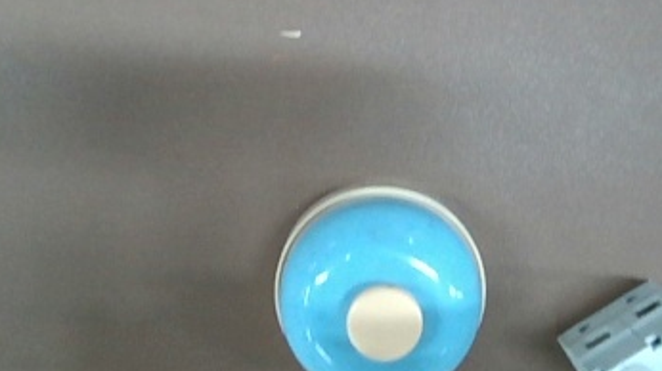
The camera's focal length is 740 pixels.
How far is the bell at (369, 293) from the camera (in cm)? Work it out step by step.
Actual size ≈ 5.9 cm
Opposite edges: (276, 293), (485, 293)
Apparent size = 485 - 276 = 209 px
Depth = focal length * actual size / apparent size = 740 * 5.9 / 209 = 20.9 cm
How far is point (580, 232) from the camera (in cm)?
23.3
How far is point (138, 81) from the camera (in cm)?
22.6
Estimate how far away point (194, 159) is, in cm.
22.8
